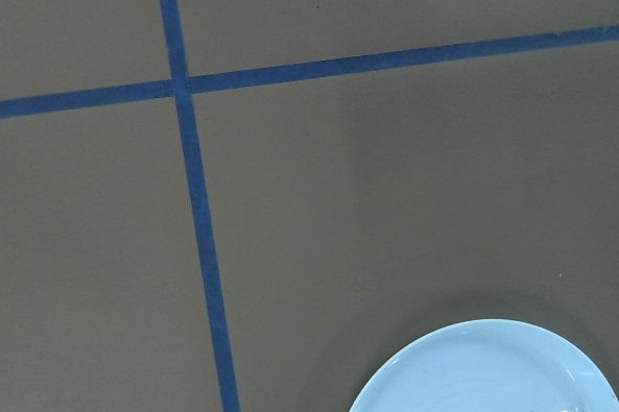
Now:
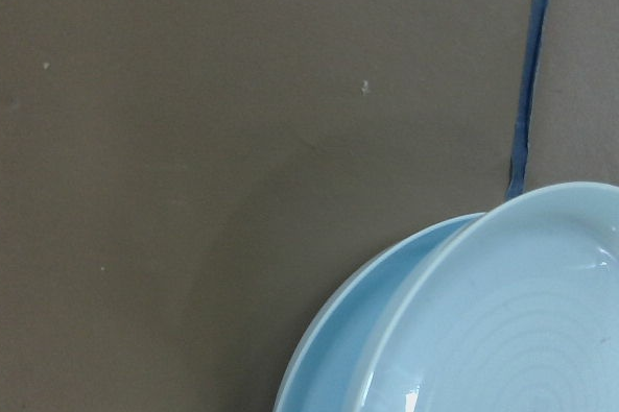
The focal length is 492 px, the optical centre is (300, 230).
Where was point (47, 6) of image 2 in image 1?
[553, 247]
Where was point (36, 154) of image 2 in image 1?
[562, 314]
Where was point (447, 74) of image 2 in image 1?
out of view
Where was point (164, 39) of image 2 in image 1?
[602, 242]
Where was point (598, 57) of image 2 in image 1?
out of view
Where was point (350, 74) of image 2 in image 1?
out of view
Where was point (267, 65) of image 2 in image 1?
out of view
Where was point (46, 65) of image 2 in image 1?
[558, 273]
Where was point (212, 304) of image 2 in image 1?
out of view
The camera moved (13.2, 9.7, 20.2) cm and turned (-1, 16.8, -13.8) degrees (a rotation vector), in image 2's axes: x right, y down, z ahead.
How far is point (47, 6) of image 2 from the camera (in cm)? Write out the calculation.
Same point in image 1: (553, 247)
Lens distortion: small
With the camera's turn undone = (553, 247) rotated by (1, -16.8, 13.8) degrees = (383, 275)
Disparity in x = 383 - 47 = 336 px
Pixels from centre = 383 - 300 = 83 px
Depth = (focal length × move right - pixels from centre × move ahead) / disparity = (492 × 13.2 - 83 × 20.2) / 336 = (6494.4 - 1676.6) / 336 = 4817.8 / 336 = 14.3 cm
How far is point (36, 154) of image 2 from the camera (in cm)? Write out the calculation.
Same point in image 1: (562, 314)
Lens distortion: small
With the camera's turn undone = (562, 314) rotated by (1, -16.8, 13.8) degrees = (375, 336)
Disparity in x = 375 - 36 = 339 px
Pixels from centre = 375 - 300 = 75 px
Depth = (focal length × move right - pixels from centre × move ahead) / disparity = (492 × 13.2 - 75 × 20.2) / 339 = (6494.4 - 1515) / 339 = 4979.4 / 339 = 14.7 cm
